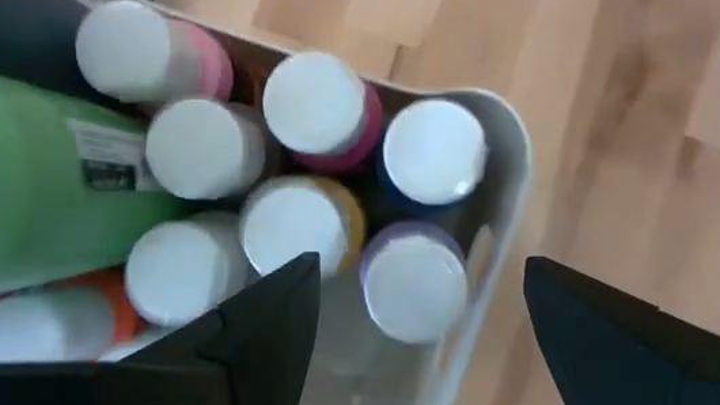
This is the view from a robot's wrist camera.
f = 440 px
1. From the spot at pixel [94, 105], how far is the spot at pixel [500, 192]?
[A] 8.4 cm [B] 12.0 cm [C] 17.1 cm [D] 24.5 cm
B
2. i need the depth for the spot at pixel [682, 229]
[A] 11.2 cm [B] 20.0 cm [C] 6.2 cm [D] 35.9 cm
B
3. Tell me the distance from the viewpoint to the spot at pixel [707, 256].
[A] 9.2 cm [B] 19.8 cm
B
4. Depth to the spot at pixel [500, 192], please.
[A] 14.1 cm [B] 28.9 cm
A
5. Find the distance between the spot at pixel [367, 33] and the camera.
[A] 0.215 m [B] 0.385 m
A
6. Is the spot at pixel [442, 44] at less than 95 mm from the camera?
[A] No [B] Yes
A
